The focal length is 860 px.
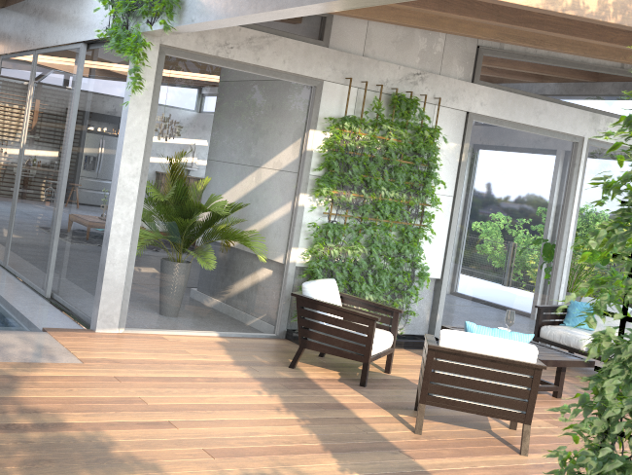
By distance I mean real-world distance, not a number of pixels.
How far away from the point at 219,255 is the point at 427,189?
7.87 feet

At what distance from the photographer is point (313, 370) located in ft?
25.1

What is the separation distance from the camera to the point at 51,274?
8.99 meters

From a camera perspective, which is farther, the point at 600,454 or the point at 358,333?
the point at 358,333

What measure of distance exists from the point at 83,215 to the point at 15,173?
2534 millimetres

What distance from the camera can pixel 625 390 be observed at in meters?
3.34

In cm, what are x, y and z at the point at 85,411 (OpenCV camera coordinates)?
(-146, 109, 541)

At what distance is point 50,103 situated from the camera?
31.5 ft

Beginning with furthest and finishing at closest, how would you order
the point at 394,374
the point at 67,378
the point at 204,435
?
the point at 394,374
the point at 67,378
the point at 204,435

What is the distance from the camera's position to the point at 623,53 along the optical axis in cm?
1029

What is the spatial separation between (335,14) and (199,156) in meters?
1.87

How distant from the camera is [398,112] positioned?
9.10 m

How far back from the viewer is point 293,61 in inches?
331

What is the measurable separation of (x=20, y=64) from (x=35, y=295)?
137 inches

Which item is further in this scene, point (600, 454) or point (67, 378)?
point (67, 378)

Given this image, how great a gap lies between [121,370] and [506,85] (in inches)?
229

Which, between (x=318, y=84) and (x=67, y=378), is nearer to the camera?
(x=67, y=378)

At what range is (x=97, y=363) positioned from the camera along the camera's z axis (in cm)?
662

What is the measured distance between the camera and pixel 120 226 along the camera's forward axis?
7.67 metres

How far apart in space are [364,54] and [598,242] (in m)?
5.87

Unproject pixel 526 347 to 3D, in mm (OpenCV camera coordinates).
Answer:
(1431, 742, 6066)

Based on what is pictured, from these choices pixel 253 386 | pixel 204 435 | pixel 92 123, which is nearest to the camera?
pixel 204 435

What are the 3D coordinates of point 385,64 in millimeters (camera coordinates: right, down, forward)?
(728, -1812, 9033)
